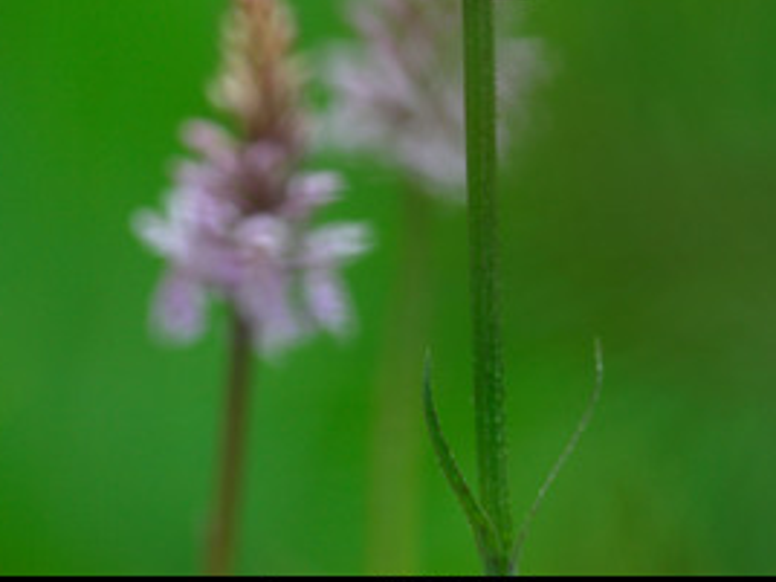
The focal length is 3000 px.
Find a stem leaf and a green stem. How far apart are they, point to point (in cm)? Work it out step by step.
Stem leaf: pixel (563, 456), depth ≈ 41.7 cm
Green stem: pixel (485, 238), depth ≈ 41.9 cm
Offset in the image plane ≈ 3.2 cm
Depth offset = 41.9 - 41.7 = 0.2 cm
Total distance = √(offset in the image plane² + depth offset²) = √(3.2² + 0.2²) = 3.2 cm
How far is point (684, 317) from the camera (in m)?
0.54
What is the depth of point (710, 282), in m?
0.54
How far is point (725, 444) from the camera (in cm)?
55.8
